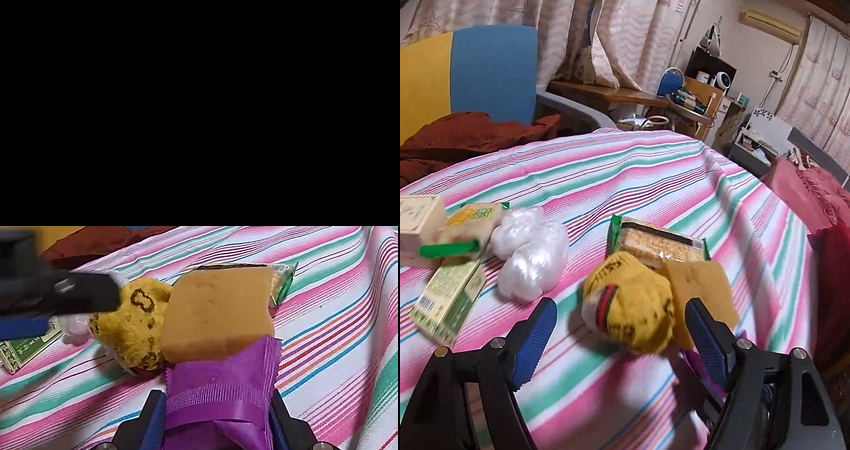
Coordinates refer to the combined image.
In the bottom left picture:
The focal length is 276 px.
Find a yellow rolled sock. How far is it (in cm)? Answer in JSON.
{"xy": [134, 324], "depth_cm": 14.7}
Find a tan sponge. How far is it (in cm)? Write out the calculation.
Location: (219, 319)
Edges: (163, 317), (269, 312)
Apparent span = √((269 − 163)² + (317 − 312)²) = 106 px
Real span ≈ 5.7 cm
Distance = focal length × real span ÷ apparent span = 276 × 5.7 ÷ 106 = 14.8 cm
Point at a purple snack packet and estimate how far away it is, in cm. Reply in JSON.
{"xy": [221, 391], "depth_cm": 9.7}
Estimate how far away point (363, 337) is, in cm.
14.4
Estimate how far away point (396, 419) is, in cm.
7.8
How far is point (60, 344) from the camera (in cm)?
22.5
